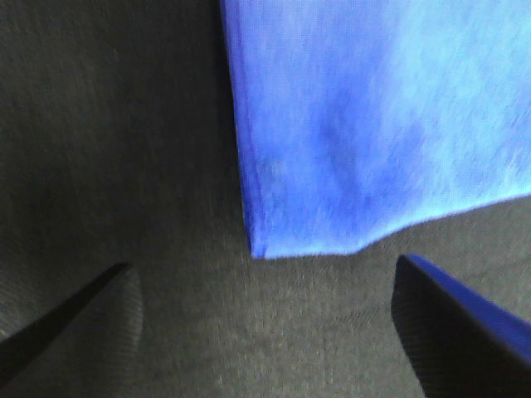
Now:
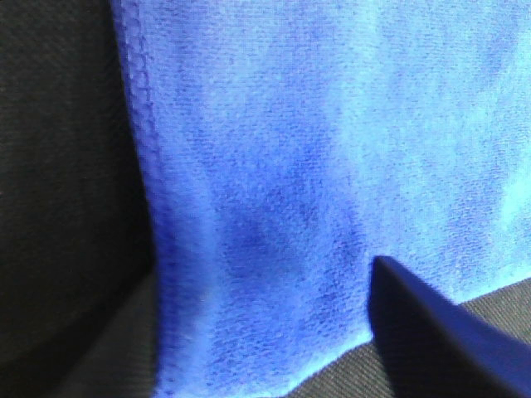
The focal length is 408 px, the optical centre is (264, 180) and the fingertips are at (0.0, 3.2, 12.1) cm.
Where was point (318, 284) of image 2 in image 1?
[381, 167]
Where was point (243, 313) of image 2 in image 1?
[321, 186]
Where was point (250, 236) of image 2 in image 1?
[325, 127]
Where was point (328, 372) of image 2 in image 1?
[391, 238]
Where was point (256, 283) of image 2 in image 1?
[331, 164]
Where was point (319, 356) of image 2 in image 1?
[383, 223]
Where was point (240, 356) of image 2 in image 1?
[319, 218]
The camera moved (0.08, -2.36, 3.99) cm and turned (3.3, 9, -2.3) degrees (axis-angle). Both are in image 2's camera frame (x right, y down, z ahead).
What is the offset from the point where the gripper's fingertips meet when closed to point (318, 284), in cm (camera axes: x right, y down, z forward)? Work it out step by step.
Match in image 1: (381, 167)
Lens distortion: small
Corrected for the turn = (381, 167) rotated by (-3.3, -9, 2.3) degrees = (314, 194)
Parallax in y = 194 − 284 = -90 px
Pixels from centre = 194 − 180 = 14 px
Depth = (focal length × move down − pixels from centre × move ahead) / parallax = (408 × (-2.36) − 14 × 3.99) / (-90) = (-962.88 − 55.86) / (-90) = -1018.74 / (-90) = 11.3 cm
Right of the camera = (x − centre x) × depth / focal length = (318 − 264) × 11.3 / 408 = 1.5 cm
Down from the camera = (y − centre y) × depth / focal length = (284 − 180) × 11.3 / 408 = 2.9 cm
From the fingertips = (right, down, depth) − fingertips = (1.5, 2.9, 11.3) − (0.0, 3.2, 12.1) = (1.5, -0.3, -0.8) cm
Between the fingers? yes
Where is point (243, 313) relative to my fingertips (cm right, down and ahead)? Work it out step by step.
Match in image 1: (321, 186)
Lens distortion: small
Corrected for the turn = (321, 186) rotated by (-3.3, -9, 2.3) degrees = (256, 210)
Parallax in y = 210 − 313 = -103 px
Pixels from centre = 210 − 180 = 30 px
Depth = (focal length × move down − pixels from centre × move ahead) / parallax = (408 × (-2.36) − 30 × 3.99) / (-103) = (-962.88 − 119.7) / (-103) = -1082.58 / (-103) = 10.5 cm
Right of the camera = (x − centre x) × depth / focal length = (243 − 264) × 10.5 / 408 = -0.5 cm
Down from the camera = (y − centre y) × depth / focal length = (313 − 180) × 10.5 / 408 = 3.4 cm
From the fingertips = (right, down, depth) − fingertips = (-0.5, 3.4, 10.5) − (0.0, 3.2, 12.1) = (-0.5, 0.2, -1.6) cm
Between the fingers? yes
